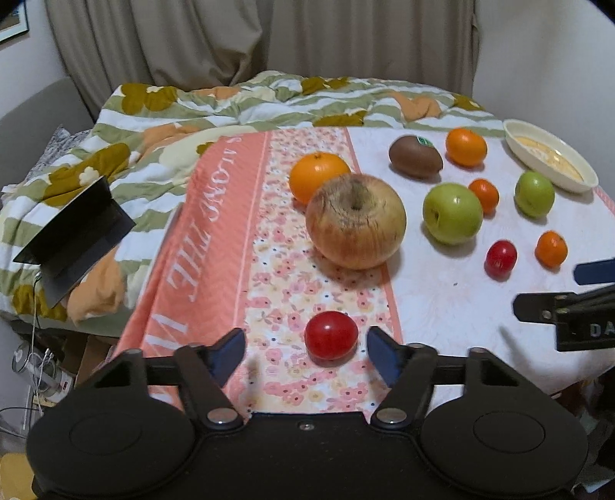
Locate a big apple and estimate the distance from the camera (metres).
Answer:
[356, 220], 0.183 metres

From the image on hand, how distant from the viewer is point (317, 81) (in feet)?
3.554

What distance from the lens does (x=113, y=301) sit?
20.18 inches

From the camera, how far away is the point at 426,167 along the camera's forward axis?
281 mm

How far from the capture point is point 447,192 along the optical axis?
0.691 ft

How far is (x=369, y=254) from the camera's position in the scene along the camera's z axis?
0.617 ft

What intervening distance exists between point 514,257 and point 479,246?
40 millimetres

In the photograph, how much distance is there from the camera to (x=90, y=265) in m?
0.523

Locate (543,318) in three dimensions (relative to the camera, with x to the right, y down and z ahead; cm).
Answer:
(14.1, 3.0, 12.6)

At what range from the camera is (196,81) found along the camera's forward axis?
1.112m

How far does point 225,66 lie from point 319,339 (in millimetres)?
1453

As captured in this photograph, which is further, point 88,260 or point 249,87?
point 249,87

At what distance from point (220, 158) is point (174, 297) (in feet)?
0.706

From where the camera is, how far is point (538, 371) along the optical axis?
0.153m

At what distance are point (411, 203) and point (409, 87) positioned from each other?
46.86 inches

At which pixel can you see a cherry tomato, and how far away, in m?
[331, 335], 0.165 m

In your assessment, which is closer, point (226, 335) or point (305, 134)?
point (226, 335)

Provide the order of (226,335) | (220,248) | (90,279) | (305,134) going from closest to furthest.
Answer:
(226,335) < (220,248) < (305,134) < (90,279)

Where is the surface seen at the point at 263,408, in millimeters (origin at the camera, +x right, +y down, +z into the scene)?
(-27, 86, 161)
